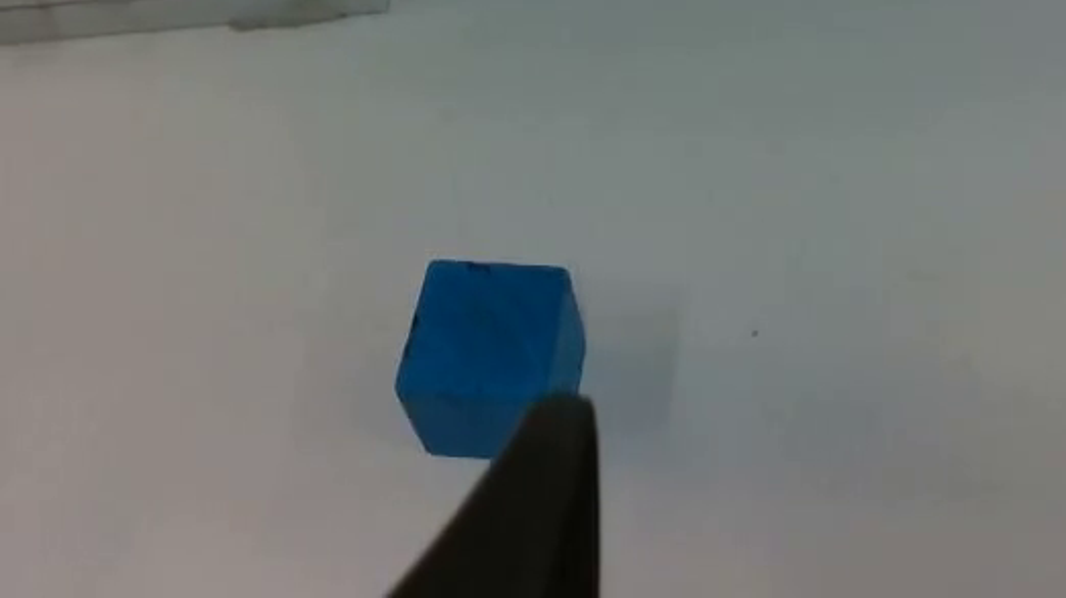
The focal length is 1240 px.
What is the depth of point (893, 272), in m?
0.47
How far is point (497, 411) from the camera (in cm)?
39.9
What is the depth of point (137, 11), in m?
0.57
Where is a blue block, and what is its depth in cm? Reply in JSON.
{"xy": [497, 337], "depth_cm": 40.6}
